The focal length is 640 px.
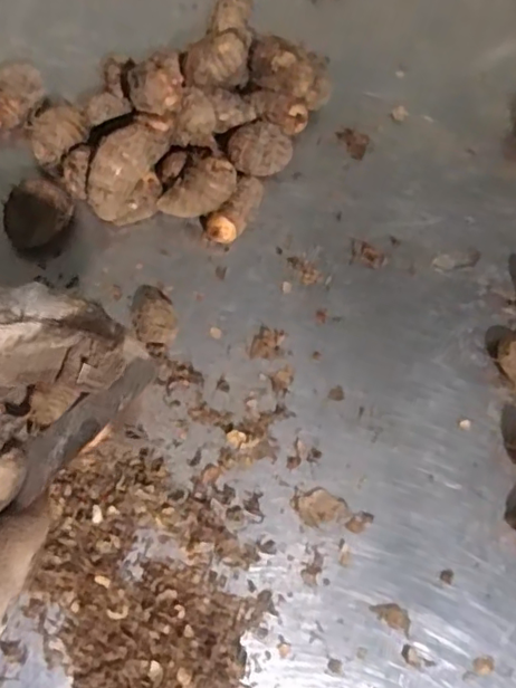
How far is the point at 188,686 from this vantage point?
0.491m

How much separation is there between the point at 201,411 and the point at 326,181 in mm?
253

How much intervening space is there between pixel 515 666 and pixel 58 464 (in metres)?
0.416

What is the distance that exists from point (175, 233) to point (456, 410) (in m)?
0.290

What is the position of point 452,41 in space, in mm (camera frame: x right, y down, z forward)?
(196, -320, 694)

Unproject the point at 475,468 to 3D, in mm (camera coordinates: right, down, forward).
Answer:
(173, 101, 578)

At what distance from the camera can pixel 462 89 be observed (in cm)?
67.8

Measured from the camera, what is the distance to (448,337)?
60.1 cm

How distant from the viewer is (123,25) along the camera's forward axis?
62.7cm

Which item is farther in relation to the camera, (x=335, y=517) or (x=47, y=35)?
(x=47, y=35)

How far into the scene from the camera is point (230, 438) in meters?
0.545

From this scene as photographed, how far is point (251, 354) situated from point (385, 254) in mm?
159

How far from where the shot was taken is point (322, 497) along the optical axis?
54.7 centimetres

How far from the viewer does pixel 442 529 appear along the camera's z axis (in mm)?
562

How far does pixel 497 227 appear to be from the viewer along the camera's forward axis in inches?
25.24

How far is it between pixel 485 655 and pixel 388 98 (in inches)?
19.82

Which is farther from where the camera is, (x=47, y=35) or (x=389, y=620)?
(x=47, y=35)

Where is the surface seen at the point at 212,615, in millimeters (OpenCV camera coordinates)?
(-40, 209, 506)

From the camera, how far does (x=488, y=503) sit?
1.883 feet

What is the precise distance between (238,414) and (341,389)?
9.3cm
